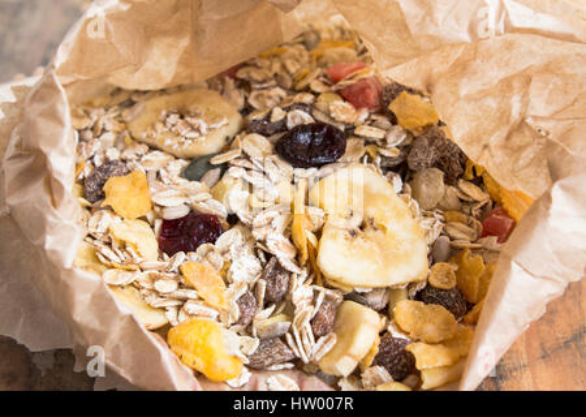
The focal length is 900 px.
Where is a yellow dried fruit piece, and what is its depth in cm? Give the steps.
Pixel: (203, 349)
Edge pixels: (176, 326), (237, 375)
Span in pixels = sqrt((237 - 176)**2 + (375 - 326)**2) = 78 px
Physical span ~ 1.8 cm
Depth = focal length * physical span / span in pixels = 900 * 1.8 / 78 = 20.8 cm
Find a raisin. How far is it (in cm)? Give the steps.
Pixel: (311, 145)
Edge pixels: (275, 149), (345, 141)
Span in pixels = sqrt((345 - 275)**2 + (149 - 141)**2) = 70 px
Physical span ~ 1.9 cm
Depth = focal length * physical span / span in pixels = 900 * 1.9 / 70 = 24.4 cm
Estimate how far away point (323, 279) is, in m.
0.222
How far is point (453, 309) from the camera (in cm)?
21.8
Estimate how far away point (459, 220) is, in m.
0.237
